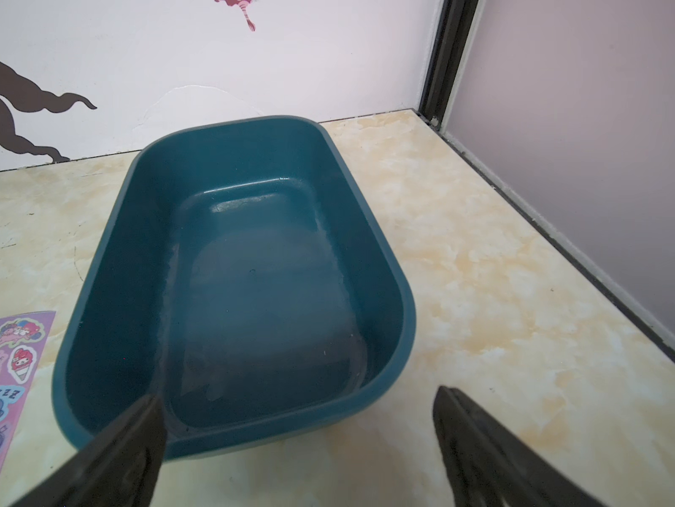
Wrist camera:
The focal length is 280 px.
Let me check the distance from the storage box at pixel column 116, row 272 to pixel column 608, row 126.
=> 40.8 centimeters
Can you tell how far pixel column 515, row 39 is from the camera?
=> 34.6 centimeters
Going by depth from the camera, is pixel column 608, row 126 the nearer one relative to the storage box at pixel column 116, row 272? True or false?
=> false
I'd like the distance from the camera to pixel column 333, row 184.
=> 22.1 centimeters
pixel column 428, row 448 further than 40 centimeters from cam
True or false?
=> false
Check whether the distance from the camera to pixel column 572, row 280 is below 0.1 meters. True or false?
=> false
